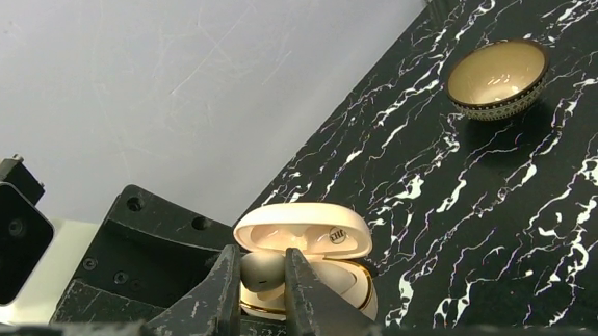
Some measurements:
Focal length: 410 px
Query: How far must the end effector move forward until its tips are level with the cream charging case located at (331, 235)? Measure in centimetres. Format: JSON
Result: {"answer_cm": 0.7}
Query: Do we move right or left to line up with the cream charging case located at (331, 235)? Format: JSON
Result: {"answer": "right"}
